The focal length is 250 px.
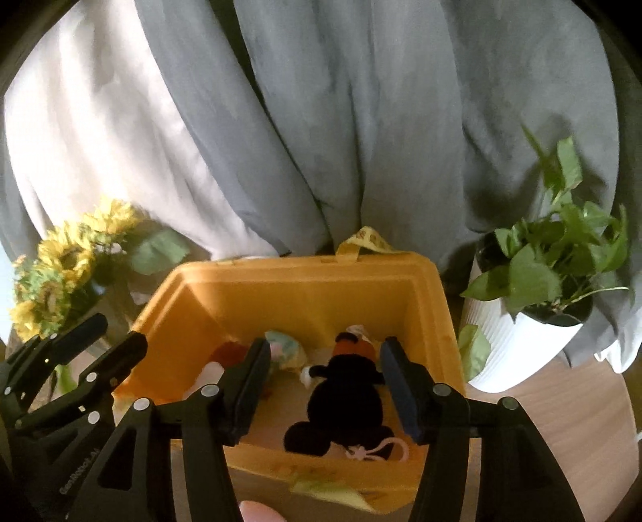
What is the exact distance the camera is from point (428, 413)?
0.066 m

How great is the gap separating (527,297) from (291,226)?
0.257 meters

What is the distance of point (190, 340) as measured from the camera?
26.4 cm

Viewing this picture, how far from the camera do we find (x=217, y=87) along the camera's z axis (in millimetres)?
164

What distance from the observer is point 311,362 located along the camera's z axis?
296 millimetres

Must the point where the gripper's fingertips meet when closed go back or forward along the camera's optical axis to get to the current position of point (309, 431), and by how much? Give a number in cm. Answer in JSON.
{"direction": "forward", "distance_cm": 4.1}

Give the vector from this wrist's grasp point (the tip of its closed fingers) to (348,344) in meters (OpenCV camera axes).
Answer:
(0.021, 0.027, 0.095)

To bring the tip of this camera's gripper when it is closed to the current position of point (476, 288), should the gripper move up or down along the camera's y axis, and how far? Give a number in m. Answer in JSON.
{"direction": "up", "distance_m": 0.028}

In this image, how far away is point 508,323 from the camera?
152mm

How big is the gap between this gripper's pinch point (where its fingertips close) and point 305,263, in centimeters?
12.0

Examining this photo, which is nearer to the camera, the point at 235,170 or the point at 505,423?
the point at 505,423

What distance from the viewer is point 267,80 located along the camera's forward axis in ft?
0.570

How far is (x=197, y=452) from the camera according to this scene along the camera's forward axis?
0.150ft

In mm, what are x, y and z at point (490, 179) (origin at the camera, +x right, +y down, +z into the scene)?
(208, -122, 243)

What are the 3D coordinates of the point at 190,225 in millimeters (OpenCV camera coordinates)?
(-186, -70, 302)

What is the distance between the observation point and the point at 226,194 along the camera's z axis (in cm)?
34.2

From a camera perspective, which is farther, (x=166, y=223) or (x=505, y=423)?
(x=166, y=223)

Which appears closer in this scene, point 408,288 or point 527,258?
point 527,258

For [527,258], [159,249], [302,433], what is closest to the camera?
[527,258]

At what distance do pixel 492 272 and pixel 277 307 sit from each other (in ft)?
0.696

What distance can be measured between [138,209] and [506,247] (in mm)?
438

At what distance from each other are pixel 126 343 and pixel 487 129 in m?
0.382

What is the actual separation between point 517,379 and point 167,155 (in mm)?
517

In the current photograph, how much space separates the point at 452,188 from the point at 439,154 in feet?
0.145

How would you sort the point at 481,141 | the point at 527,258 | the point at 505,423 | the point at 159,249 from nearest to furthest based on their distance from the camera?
the point at 505,423 < the point at 527,258 < the point at 481,141 < the point at 159,249

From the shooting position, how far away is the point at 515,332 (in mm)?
148

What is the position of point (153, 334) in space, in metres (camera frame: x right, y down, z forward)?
(-0.178, 0.061, 0.207)
